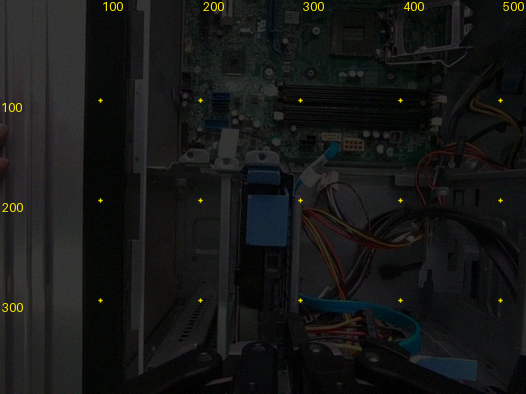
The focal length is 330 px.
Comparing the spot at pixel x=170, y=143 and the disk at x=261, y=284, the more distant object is the spot at pixel x=170, y=143.
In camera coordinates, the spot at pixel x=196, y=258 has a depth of 321mm.
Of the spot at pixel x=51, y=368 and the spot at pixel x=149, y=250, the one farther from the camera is the spot at pixel x=51, y=368.
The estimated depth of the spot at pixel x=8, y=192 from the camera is 322mm.
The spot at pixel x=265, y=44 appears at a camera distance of 300mm.
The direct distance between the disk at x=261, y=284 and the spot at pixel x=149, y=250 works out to 100mm.
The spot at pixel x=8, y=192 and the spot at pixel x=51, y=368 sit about 185mm from each other.
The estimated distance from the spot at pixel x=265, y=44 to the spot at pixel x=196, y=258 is 214mm.
